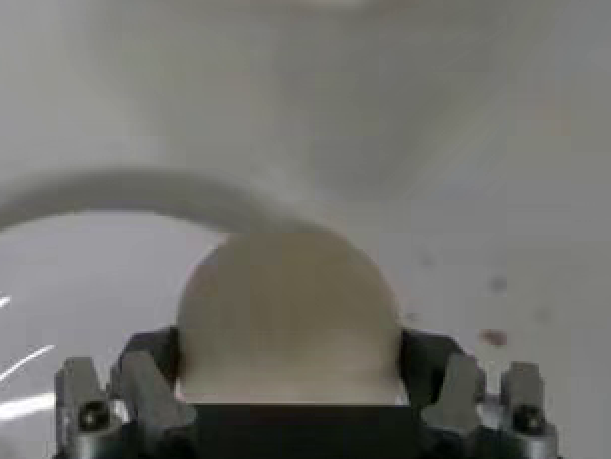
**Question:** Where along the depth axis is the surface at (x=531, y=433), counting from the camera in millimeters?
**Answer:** I'd say 155 millimeters.

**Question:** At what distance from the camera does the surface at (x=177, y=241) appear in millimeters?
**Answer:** I'd say 328 millimeters.

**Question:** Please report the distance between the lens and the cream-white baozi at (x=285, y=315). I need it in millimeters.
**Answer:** Depth: 225 millimeters.

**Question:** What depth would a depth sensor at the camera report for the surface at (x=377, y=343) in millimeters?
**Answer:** 228 millimeters from the camera.

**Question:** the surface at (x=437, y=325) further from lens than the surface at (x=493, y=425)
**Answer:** yes

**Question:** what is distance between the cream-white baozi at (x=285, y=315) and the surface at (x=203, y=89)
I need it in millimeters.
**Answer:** About 175 millimeters apart.

